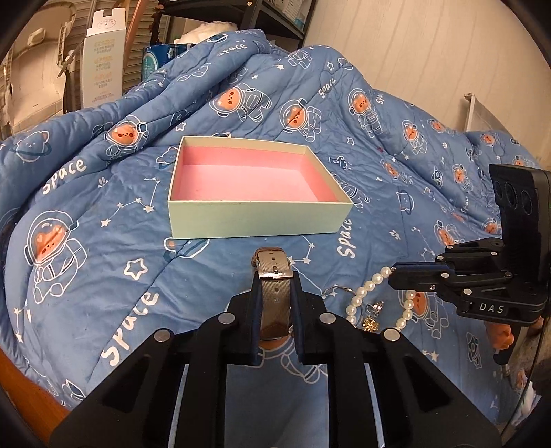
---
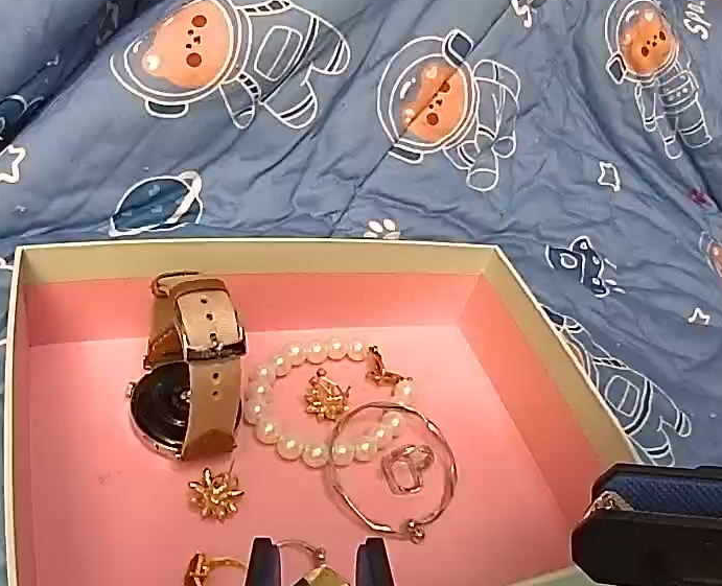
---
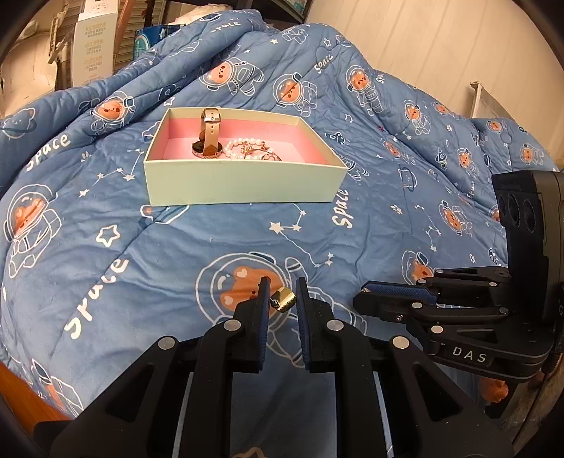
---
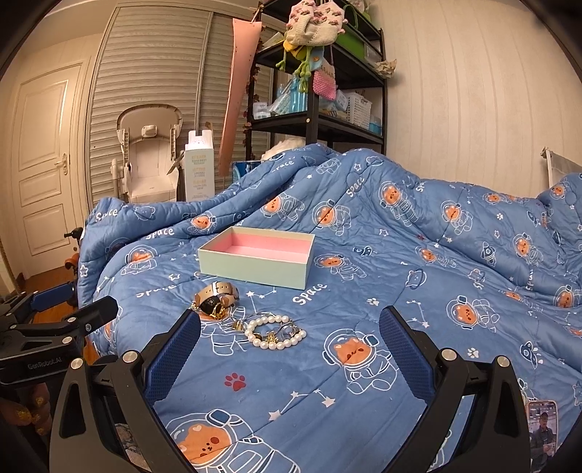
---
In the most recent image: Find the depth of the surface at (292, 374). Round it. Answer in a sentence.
Seen from the camera, the surface at (292, 374) lies at a depth of 21 centimetres.
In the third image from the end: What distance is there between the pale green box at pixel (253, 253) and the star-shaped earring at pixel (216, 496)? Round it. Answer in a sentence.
The direct distance between the pale green box at pixel (253, 253) and the star-shaped earring at pixel (216, 496) works out to 9 centimetres.
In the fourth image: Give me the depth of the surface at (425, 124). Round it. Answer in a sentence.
Looking through the camera, the surface at (425, 124) is about 109 centimetres away.
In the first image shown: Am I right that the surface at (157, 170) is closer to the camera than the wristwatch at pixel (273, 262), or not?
no
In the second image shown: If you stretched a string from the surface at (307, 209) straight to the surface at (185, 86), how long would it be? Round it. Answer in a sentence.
A straight line from the surface at (307, 209) to the surface at (185, 86) would be 10 centimetres long.
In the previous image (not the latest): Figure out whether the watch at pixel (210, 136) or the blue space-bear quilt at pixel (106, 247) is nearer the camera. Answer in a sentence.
Of the blue space-bear quilt at pixel (106, 247) and the watch at pixel (210, 136), the lower depth value goes to the blue space-bear quilt.
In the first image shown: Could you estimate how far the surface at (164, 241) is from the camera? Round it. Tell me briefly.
The surface at (164, 241) is at a depth of 19 centimetres.
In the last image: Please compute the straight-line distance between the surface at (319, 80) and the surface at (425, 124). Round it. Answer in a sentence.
The straight-line distance between the surface at (319, 80) and the surface at (425, 124) is 84 centimetres.
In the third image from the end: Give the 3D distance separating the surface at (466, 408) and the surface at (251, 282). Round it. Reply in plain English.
Straight-line distance, the surface at (466, 408) to the surface at (251, 282): 10 centimetres.
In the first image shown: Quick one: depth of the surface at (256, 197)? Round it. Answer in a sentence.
In camera coordinates, the surface at (256, 197) has a depth of 28 centimetres.
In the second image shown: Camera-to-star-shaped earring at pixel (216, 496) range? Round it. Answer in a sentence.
Relative to the camera, the star-shaped earring at pixel (216, 496) sits at a depth of 20 centimetres.
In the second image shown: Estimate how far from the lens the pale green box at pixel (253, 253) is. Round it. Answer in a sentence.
Along the camera's viewing axis, the pale green box at pixel (253, 253) is 24 centimetres out.
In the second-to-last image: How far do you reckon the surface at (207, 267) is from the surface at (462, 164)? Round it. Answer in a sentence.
Between the surface at (207, 267) and the surface at (462, 164), the distance is 75 centimetres.
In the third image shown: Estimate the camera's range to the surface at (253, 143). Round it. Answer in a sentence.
The estimated depth of the surface at (253, 143) from the camera is 30 centimetres.
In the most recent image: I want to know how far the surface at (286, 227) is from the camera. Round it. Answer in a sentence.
The image puts the surface at (286, 227) at a depth of 59 centimetres.
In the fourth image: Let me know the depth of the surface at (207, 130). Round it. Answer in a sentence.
Measured from the camera, the surface at (207, 130) is 75 centimetres away.
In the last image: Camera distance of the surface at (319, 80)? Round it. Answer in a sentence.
The distance between the lens and the surface at (319, 80) is 73 centimetres.
